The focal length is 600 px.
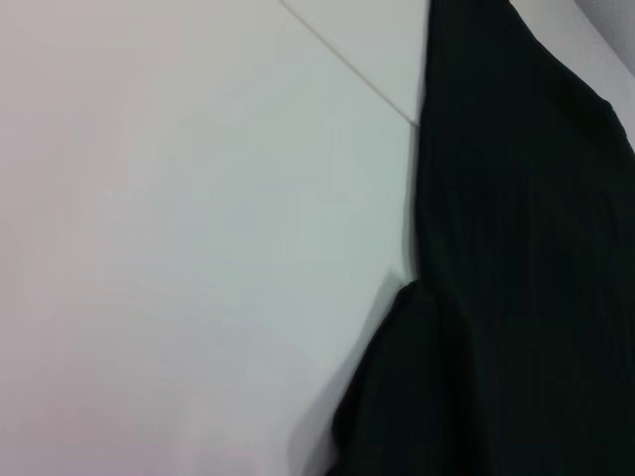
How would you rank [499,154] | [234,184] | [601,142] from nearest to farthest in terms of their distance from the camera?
1. [234,184]
2. [499,154]
3. [601,142]

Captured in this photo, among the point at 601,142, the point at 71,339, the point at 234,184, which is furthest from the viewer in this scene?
the point at 601,142

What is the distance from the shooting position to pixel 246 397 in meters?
0.209

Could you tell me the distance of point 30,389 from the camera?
162 millimetres

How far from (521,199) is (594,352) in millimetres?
115

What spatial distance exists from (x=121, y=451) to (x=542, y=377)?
0.263 metres

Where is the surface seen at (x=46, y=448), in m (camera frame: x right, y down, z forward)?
(-0.069, 0.054, 0.159)

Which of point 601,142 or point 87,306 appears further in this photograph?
point 601,142

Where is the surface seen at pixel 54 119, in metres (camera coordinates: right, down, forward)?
(-0.086, -0.041, 0.204)

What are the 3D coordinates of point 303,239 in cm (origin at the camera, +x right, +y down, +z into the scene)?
(-0.3, -0.1, 26.4)

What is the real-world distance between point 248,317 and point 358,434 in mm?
64

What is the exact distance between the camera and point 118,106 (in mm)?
225

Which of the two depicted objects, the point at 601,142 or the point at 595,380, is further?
the point at 601,142

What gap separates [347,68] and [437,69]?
0.331ft

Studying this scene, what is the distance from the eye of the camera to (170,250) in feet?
0.699

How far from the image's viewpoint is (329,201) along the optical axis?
28.9 centimetres

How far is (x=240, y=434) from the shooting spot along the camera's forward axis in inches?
7.90

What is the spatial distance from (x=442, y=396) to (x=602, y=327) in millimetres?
218

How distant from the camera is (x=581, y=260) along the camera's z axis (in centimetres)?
46.2

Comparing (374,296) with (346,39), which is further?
(346,39)

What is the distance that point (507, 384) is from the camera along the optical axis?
32.6 centimetres

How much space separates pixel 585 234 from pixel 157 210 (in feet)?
1.279

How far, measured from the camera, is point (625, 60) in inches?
36.15
